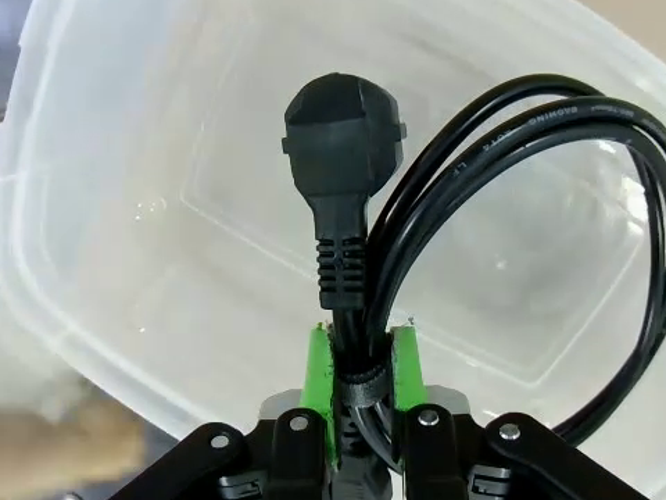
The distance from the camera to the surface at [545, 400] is 281 mm.
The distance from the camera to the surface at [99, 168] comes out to 245 mm.
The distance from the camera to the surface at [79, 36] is 176 mm.
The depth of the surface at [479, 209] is 253 mm.
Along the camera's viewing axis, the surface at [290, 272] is 284 mm out.
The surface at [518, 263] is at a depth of 258 mm.
